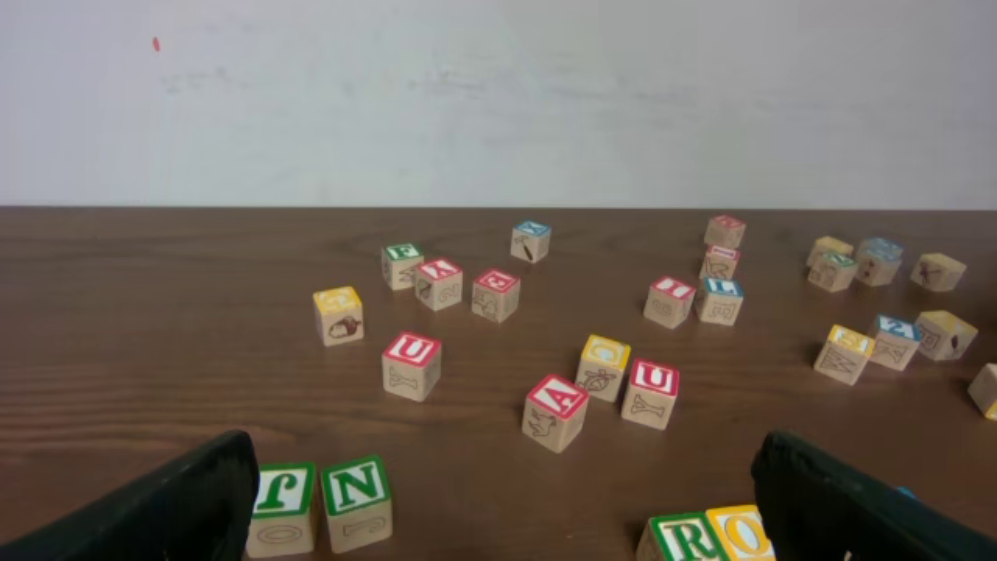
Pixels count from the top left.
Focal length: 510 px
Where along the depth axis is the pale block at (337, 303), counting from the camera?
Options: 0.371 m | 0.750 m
0.371 m
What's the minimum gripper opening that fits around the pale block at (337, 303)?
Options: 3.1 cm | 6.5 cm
3.1 cm
